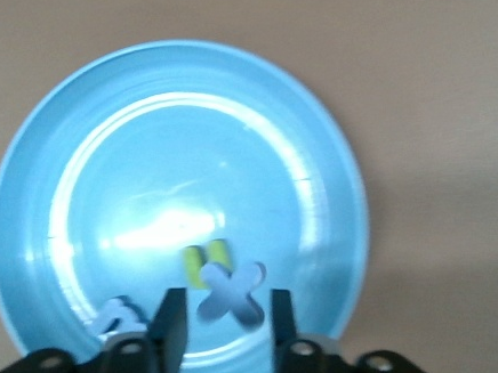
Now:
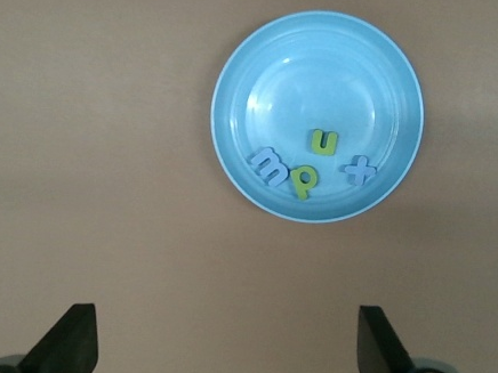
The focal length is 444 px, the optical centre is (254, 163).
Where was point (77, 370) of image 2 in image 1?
on the gripper
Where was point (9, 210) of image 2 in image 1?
out of view
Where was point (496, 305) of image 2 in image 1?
out of view
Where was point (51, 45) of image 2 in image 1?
out of view
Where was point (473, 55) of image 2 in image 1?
[414, 49]
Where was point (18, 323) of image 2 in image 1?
out of view
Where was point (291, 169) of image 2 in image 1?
hidden
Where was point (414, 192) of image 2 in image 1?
[397, 308]
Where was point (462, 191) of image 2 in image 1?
[485, 283]
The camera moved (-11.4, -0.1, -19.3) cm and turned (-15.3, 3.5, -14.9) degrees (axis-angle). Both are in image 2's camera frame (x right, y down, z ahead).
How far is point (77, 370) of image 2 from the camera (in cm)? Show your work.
Same point in image 1: it moves with the camera, so can't triangulate
Depth ~ 13.4 cm
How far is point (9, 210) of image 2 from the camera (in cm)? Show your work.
Same point in image 1: out of view, so can't triangulate
Depth ~ 46.9 cm
